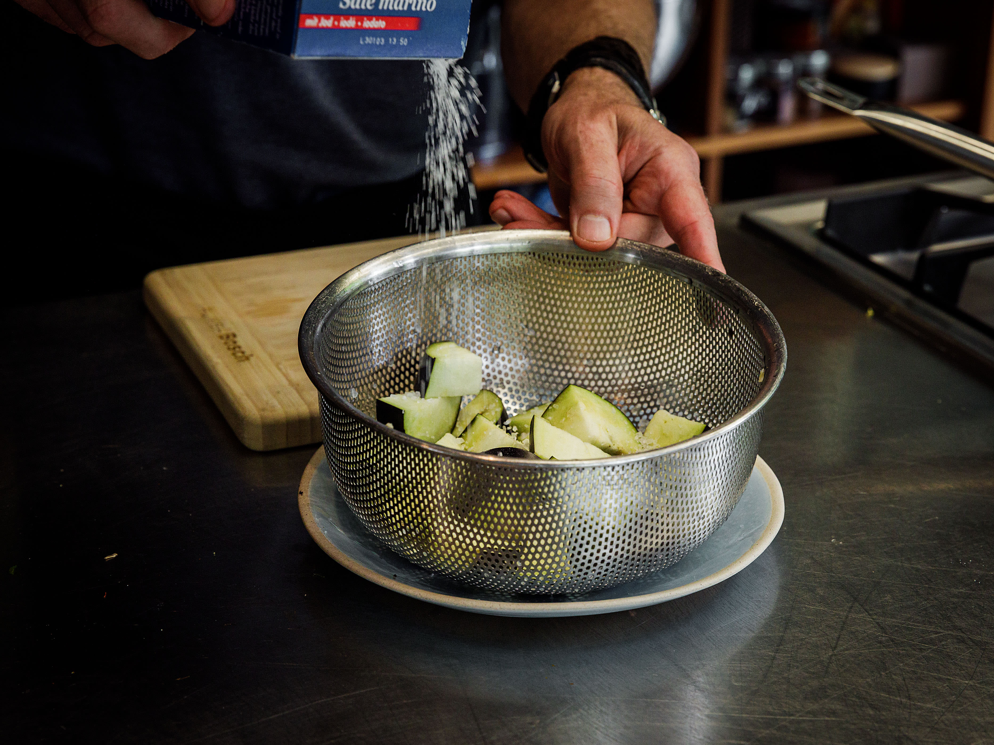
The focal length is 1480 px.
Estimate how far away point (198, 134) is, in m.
0.941
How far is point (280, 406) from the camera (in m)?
0.685
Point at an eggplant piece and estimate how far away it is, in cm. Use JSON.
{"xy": [592, 420], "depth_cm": 63.6}
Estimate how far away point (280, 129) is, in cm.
95.1
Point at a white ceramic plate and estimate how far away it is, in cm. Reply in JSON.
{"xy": [621, 598], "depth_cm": 55.2}
